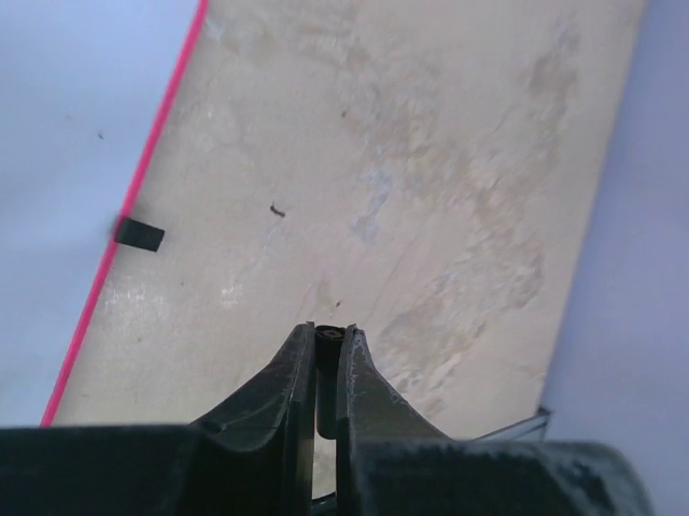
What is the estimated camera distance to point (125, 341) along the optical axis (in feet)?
0.90

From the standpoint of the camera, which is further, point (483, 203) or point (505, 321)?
point (505, 321)

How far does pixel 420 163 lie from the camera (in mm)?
377

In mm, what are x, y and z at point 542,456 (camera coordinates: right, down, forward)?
(15, 15, 33)

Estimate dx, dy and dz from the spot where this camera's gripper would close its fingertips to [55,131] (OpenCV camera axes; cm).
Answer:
(-10.9, -7.5, 3.5)

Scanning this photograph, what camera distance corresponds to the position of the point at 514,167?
0.45 meters

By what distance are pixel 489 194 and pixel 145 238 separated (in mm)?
316

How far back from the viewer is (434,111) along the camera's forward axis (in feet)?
1.22

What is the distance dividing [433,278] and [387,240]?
7.3 cm

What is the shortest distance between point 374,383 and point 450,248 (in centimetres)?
34.3

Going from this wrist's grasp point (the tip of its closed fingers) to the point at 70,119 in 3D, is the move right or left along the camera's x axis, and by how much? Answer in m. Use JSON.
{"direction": "left", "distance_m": 0.106}

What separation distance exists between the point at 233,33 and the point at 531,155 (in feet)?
1.05

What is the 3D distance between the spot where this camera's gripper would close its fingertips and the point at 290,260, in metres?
0.18

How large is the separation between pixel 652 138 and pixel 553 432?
0.40 m

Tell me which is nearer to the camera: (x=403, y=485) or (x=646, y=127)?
(x=403, y=485)

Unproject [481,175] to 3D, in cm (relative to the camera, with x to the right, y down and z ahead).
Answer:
(12.7, -7.6, 42.5)

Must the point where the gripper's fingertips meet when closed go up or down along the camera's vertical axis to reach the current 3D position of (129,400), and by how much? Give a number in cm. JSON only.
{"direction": "down", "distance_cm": 6.3}

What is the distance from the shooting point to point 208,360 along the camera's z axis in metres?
0.31

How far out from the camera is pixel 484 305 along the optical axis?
0.48 m

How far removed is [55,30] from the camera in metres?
0.17

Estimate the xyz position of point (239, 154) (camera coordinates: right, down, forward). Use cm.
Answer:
(-6.4, -6.4, 28.7)

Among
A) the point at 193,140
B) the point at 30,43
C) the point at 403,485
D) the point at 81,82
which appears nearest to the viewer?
the point at 403,485

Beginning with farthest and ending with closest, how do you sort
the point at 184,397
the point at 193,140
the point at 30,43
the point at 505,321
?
the point at 505,321, the point at 184,397, the point at 193,140, the point at 30,43

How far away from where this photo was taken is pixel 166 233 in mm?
273

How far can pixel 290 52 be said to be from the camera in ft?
0.94

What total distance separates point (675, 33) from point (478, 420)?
49.3 centimetres

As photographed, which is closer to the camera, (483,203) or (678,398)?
(483,203)
